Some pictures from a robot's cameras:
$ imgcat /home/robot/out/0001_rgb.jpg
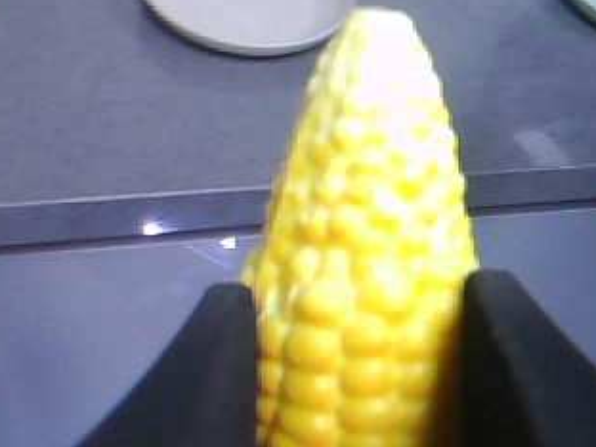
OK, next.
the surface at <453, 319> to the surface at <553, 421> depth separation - 3.1 cm.
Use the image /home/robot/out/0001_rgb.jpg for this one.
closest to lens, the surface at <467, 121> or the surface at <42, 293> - The surface at <42, 293>.
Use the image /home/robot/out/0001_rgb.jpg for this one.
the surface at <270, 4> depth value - 86.2 cm.
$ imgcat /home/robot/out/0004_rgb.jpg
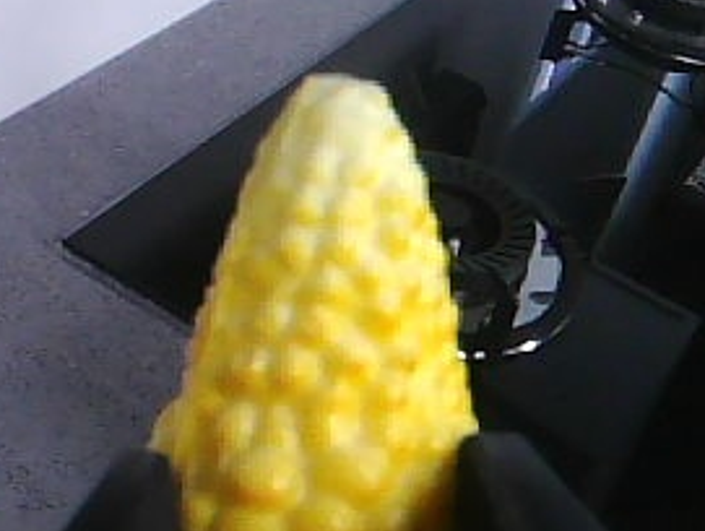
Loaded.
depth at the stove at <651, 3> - 98.0 cm.
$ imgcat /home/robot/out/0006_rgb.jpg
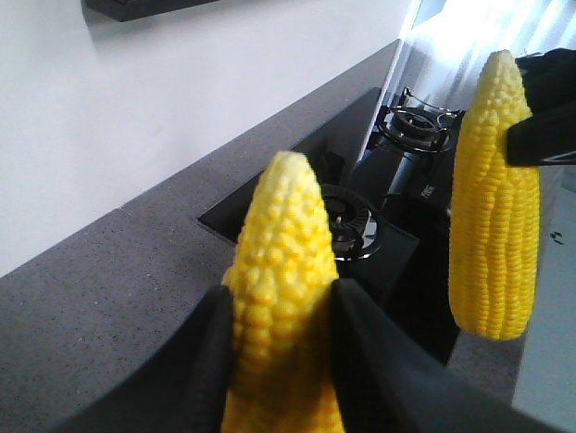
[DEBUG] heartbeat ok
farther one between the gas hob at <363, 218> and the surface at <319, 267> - The gas hob at <363, 218>.
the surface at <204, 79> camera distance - 68.7 cm.
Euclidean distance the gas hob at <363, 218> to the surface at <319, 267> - 59.2 cm.
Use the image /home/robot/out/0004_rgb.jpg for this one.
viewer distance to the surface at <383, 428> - 11.2 cm.
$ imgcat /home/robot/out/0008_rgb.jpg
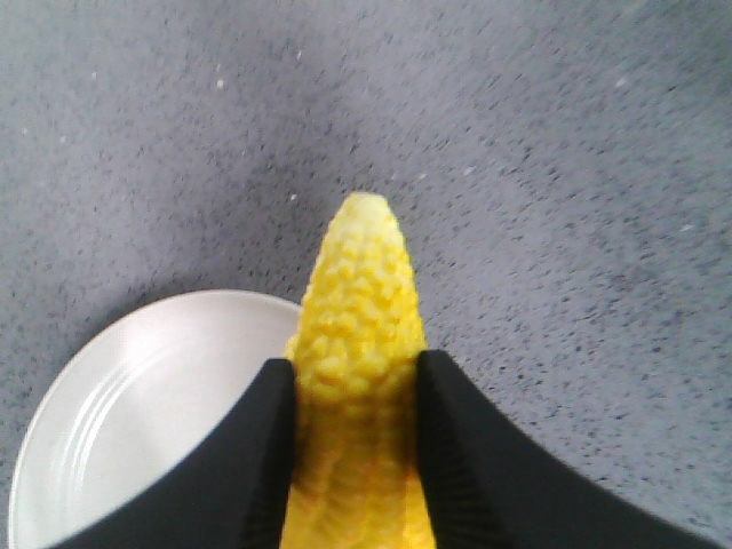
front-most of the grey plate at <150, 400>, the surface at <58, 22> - The grey plate at <150, 400>.
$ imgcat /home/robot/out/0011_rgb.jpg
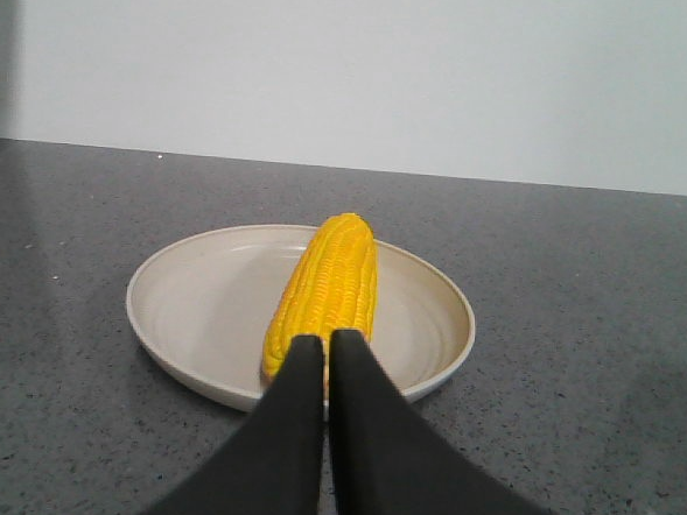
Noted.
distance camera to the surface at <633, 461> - 28.8 cm.
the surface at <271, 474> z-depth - 7.0 cm.
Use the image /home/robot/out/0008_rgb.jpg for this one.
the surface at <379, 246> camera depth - 11.4 cm.
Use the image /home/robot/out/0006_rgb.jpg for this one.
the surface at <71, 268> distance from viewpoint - 55.8 cm.
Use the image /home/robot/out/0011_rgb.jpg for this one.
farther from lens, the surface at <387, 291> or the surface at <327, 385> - The surface at <387, 291>.
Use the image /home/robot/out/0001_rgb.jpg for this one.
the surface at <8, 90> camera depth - 75.9 cm.
